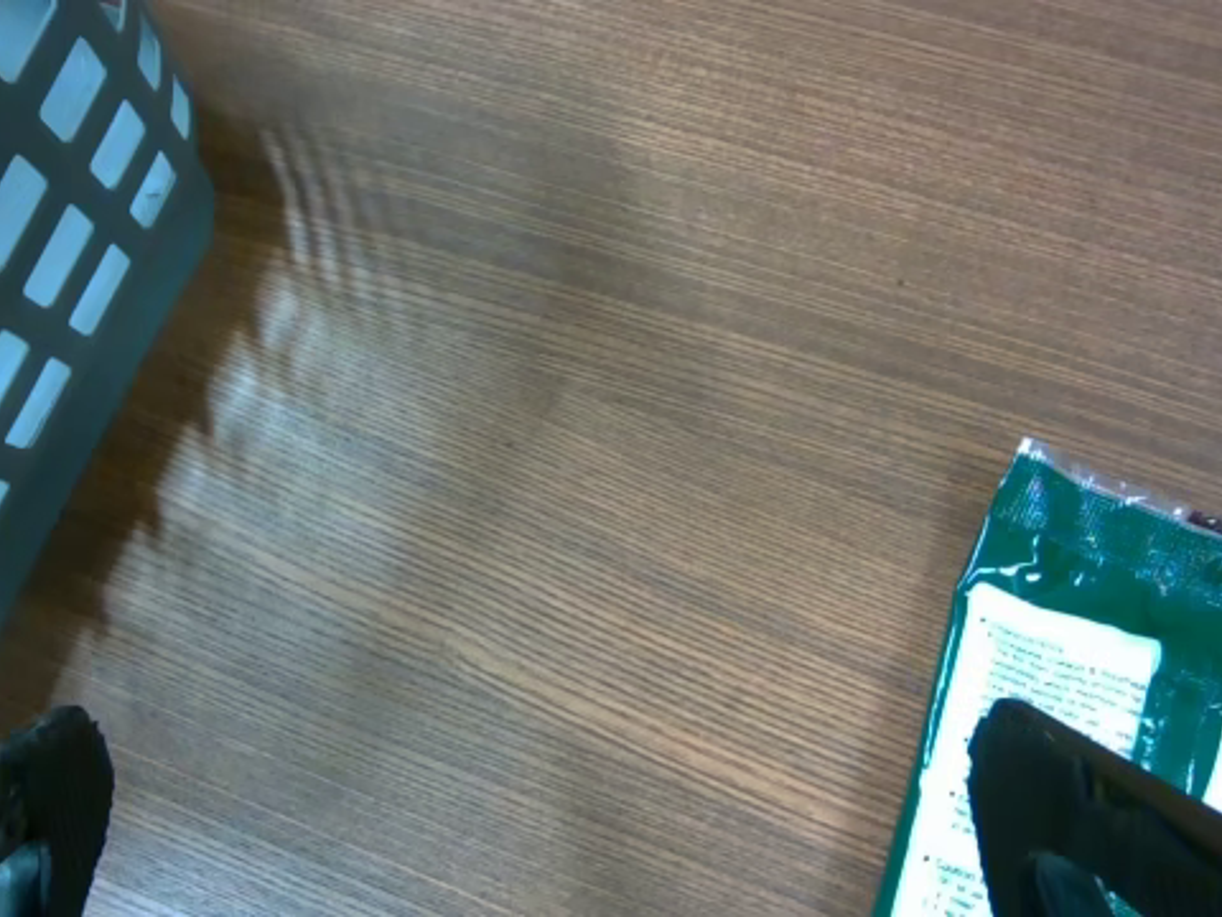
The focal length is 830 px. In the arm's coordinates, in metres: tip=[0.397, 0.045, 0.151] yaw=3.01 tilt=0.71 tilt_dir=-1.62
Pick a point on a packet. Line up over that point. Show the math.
Packet: pixel (1146, 620)
Spot straight below the gripper: (573, 704)
Gap right in the image ≈ 0.164 m
Gap up in the image ≈ 0.026 m
Image right, in the arm's axes = (cos(yaw), sin(yaw)) = (cos(3.01), sin(3.01)) = (-0.991, 0.131)
Image up, in the arm's axes = (-sin(yaw), cos(yaw)) = (-0.131, -0.991)
Move = gap right × image right + gap up × image up = 0.164 × (-0.991, 0.131) + 0.026 × (-0.131, -0.991) = (-0.166, -0.004) m
Goal = tip + move = (0.397, 0.045) + (-0.166, -0.004) = (0.231, 0.041) m
Length of the move = √((-0.166)² + (-0.004)²) = 0.166 m
Lined up before moving (within 0.02 m)? 0.166 ≥ 0.02, so no
